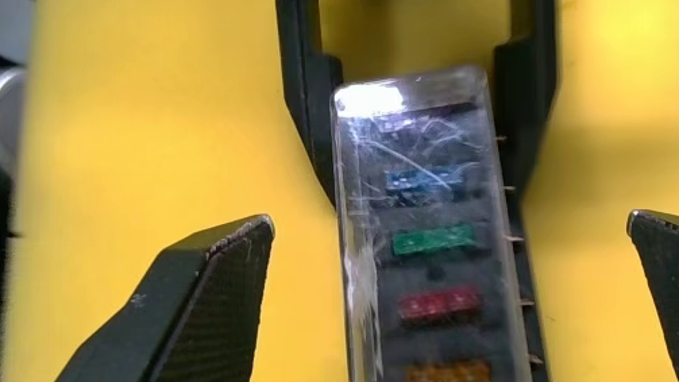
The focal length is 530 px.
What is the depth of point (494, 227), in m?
0.13
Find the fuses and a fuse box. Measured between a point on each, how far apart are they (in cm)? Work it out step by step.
Fuses: at (433, 239), depth ≈ 12.8 cm
Fuse box: at (439, 309), depth ≈ 12.4 cm
Difference in the image plane ≈ 1.6 cm
Depth difference = 12.8 − 12.4 = 0.4 cm
Straight-line distance = √(difference in the image plane² + depth difference²) = √(1.6² + 0.4²) = 1.6 cm
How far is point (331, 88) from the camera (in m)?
0.15
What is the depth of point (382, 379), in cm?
12.3
